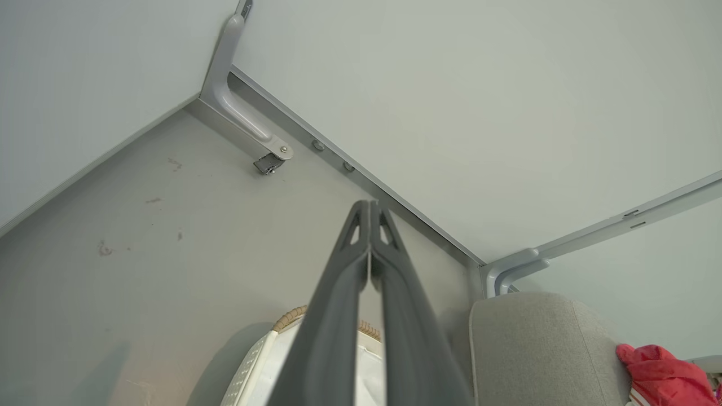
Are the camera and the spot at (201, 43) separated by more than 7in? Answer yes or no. Yes
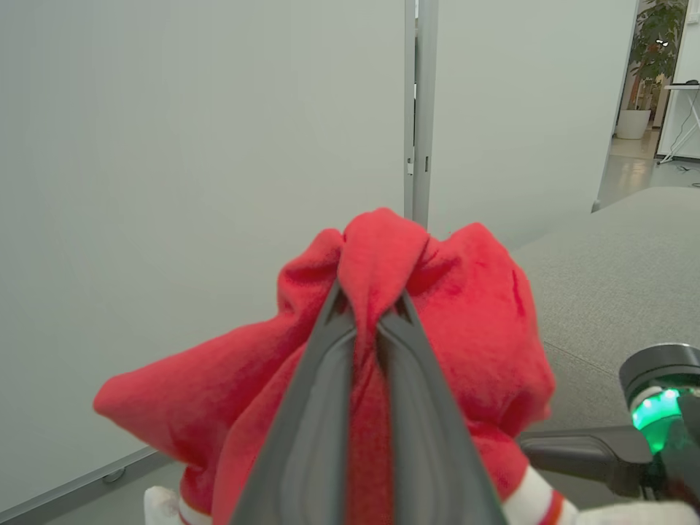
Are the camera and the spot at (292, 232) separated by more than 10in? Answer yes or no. Yes
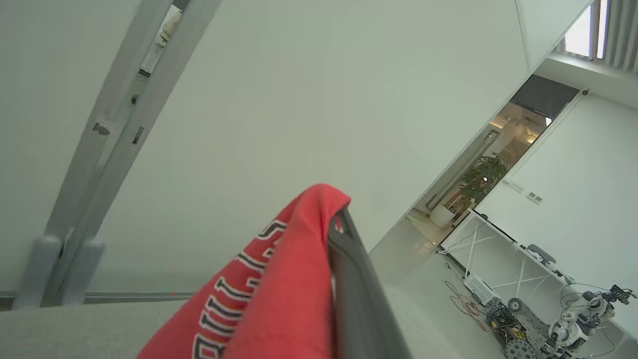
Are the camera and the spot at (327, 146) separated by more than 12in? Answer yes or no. Yes
